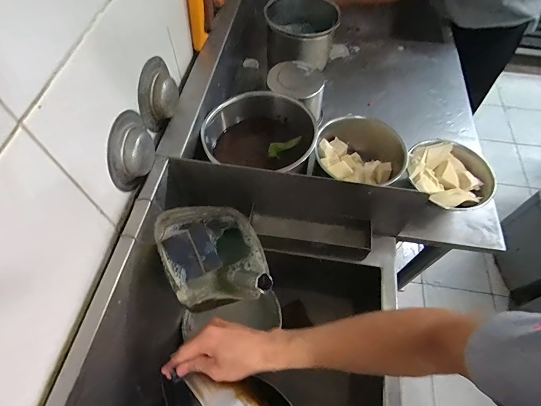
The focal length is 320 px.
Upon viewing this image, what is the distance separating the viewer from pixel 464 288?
1.42 metres

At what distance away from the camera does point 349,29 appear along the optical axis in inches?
55.18

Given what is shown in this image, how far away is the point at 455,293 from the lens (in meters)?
1.39

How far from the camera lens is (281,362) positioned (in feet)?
1.29

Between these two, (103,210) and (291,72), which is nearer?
(103,210)

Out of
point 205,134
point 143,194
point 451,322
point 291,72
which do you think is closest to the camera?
point 451,322

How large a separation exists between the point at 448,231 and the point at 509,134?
6.369 feet

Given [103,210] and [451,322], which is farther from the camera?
[103,210]

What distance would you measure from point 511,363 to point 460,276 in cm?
134.7

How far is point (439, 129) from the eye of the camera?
726mm

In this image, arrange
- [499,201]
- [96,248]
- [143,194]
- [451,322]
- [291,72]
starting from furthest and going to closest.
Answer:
[499,201] > [291,72] > [143,194] > [96,248] > [451,322]

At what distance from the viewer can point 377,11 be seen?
119.9 cm

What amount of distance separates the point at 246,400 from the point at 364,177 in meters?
0.40

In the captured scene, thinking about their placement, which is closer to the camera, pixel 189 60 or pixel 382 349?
pixel 382 349

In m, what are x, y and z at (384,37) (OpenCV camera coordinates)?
(0.441, -0.639, 1.228)

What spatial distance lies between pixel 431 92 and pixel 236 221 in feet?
1.88

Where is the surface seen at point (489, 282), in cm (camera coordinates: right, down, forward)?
(95.8, 34.9, 139.0)

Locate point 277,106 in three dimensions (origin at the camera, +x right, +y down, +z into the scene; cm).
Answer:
(1.3, -17.6, 57.9)

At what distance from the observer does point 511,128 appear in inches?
78.76

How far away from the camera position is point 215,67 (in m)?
0.59

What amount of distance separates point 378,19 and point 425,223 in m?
0.98

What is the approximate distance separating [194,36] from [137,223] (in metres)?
0.38

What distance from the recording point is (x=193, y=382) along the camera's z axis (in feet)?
1.31
